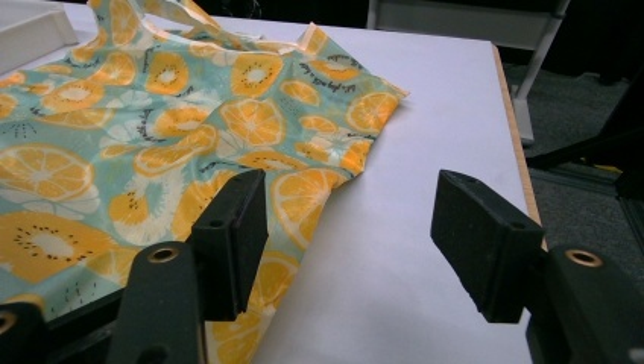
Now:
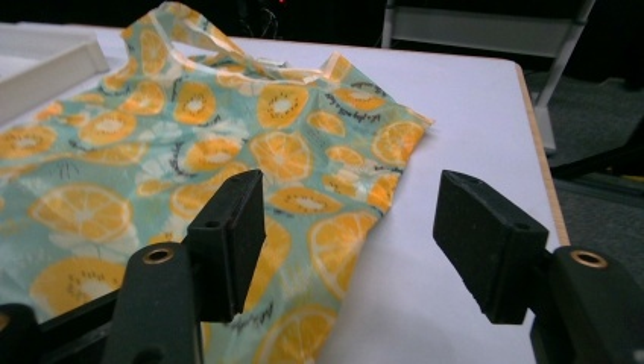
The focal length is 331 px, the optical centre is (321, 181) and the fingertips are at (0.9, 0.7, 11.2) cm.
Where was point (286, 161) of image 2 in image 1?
[257, 127]
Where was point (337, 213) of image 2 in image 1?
[305, 169]
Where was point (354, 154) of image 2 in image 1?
[328, 123]
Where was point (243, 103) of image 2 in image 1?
[217, 73]
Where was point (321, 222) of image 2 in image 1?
[286, 175]
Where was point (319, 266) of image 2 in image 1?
[282, 215]
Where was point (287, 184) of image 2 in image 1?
[258, 148]
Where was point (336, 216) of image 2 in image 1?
[302, 170]
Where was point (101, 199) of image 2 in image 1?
[60, 161]
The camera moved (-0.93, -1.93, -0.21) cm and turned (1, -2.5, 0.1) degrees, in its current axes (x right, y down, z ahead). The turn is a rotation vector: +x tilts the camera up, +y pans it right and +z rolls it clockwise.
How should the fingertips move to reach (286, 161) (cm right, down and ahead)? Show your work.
Same point in image 1: (257, 127)
Lens distortion: small
Corrected for the turn = (257, 127) rotated by (-1, 2.5, -0.1) degrees = (272, 133)
Shift in y = 133 - 161 = -28 px
Pixels from centre = 133 - 181 = -48 px
Depth = (focal length · move down - pixels from centre · move ahead) / shift = (331 · (-1.93) - (-48) · (-0.21)) / (-28) = (-638.83 - 10.08) / (-28) = -648.91 / (-28) = 23.2 cm
Right of the camera = (x - centre x) · depth / focal length = (286 - 321) · 23.2 / 331 = -2.5 cm
Down from the camera = (y - centre y) · depth / focal length = (161 - 181) · 23.2 / 331 = -1.4 cm
From the fingertips = (right, down, depth) - fingertips = (-2.5, -1.4, 23.2) - (0.9, 0.7, 11.2) = (-3.4, -2.1, 12.0) cm
Between the fingers? no
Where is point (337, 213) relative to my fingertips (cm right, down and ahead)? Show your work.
Same point in image 1: (305, 169)
Lens distortion: small
Corrected for the turn = (305, 169) rotated by (-1, 2.5, -0.1) degrees = (319, 175)
Shift in y = 175 - 213 = -38 px
Pixels from centre = 175 - 181 = -6 px
Depth = (focal length · move down - pixels from centre · move ahead) / shift = (331 · (-1.93) - (-6) · (-0.21)) / (-38) = (-638.83 - 1.26) / (-38) = -640.09 / (-38) = 16.8 cm
Right of the camera = (x - centre x) · depth / focal length = (337 - 321) · 16.8 / 331 = 0.8 cm
Down from the camera = (y - centre y) · depth / focal length = (213 - 181) · 16.8 / 331 = 1.6 cm
From the fingertips = (right, down, depth) - fingertips = (0.8, 1.6, 16.8) - (0.9, 0.7, 11.2) = (-0.1, 0.9, 5.6) cm
Between the fingers? no
